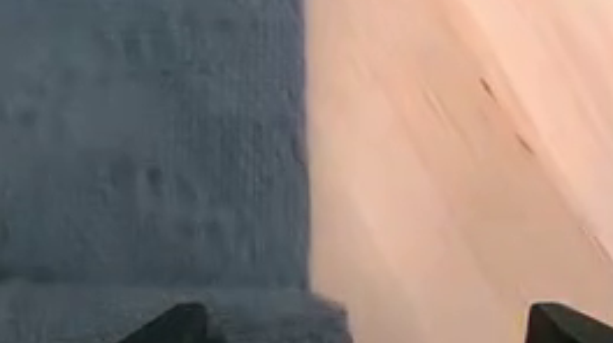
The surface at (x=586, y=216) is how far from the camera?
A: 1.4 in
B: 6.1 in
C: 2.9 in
B
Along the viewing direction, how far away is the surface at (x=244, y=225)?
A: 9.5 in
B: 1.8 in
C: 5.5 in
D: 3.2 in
C
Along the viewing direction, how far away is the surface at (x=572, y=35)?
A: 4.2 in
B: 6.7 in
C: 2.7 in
B
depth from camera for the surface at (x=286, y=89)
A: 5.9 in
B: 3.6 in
A
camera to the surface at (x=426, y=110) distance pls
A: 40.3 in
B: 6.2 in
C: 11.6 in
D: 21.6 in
B
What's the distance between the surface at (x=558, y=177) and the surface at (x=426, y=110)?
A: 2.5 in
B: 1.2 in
B
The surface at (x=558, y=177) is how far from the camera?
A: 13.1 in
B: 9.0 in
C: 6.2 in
C
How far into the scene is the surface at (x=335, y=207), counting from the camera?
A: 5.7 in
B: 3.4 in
A
